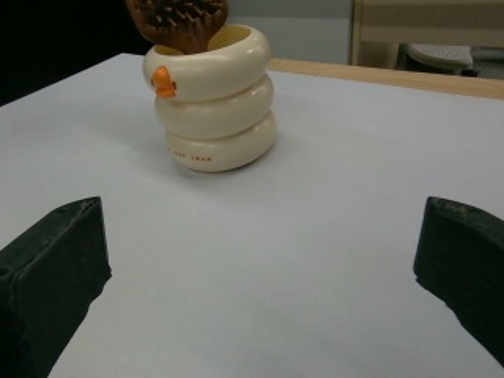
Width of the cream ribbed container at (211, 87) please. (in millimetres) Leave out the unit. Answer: 95
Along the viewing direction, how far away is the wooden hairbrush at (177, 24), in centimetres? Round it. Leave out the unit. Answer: 26
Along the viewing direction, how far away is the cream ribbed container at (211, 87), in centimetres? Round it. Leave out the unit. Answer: 24
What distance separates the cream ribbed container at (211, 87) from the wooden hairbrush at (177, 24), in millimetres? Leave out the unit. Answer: 63
